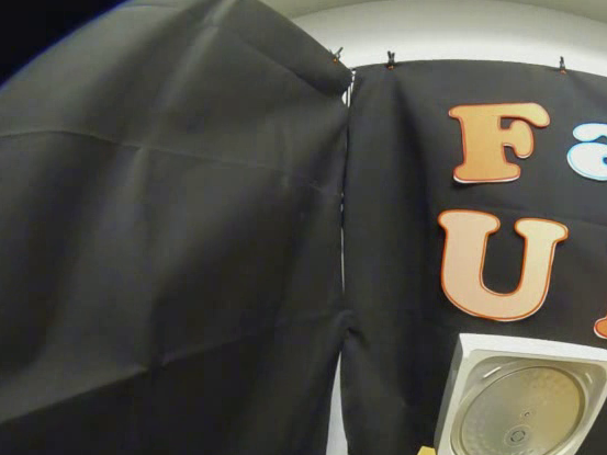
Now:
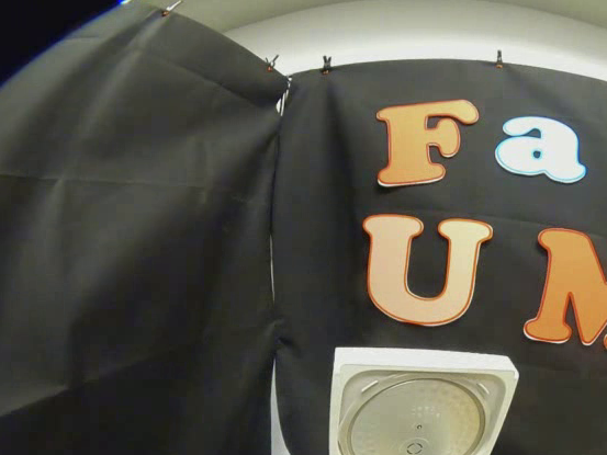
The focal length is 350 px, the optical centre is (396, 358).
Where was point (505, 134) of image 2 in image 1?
[575, 139]
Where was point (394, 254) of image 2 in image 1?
[470, 250]
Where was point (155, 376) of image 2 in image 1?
[230, 361]
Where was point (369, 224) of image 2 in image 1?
[445, 219]
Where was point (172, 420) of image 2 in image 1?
[243, 407]
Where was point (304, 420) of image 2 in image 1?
[366, 412]
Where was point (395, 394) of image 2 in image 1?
[512, 380]
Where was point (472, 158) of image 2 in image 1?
[545, 160]
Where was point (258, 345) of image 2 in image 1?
[327, 335]
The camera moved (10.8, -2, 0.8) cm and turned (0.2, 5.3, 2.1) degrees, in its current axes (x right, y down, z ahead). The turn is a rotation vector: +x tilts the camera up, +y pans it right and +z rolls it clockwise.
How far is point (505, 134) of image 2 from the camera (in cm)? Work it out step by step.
Same point in image 1: (575, 139)
Lens distortion: too large to triangulate
Depth by eye ≈ 71.0 cm
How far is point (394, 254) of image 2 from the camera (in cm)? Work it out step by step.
Same point in image 1: (470, 250)
Lens distortion: too large to triangulate
Depth by eye ≈ 87.6 cm
